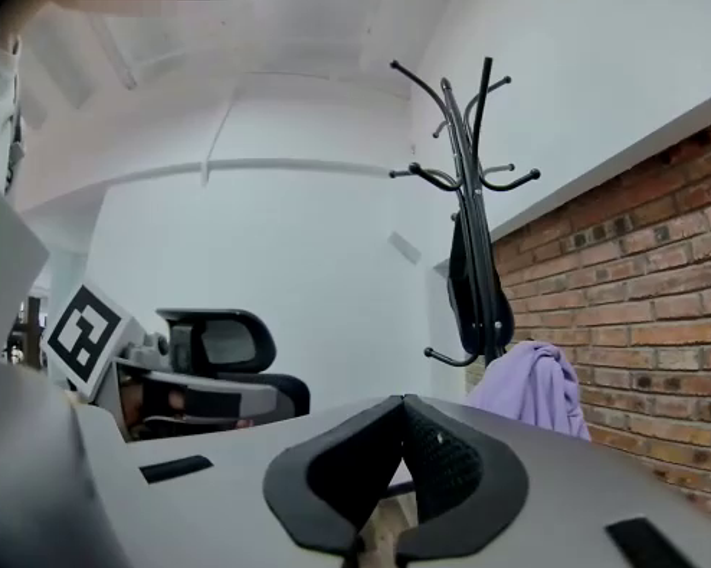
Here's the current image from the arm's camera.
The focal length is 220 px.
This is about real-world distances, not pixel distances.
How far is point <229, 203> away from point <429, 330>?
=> 139.2 cm
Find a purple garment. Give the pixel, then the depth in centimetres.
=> <530, 387>, 16.9 cm
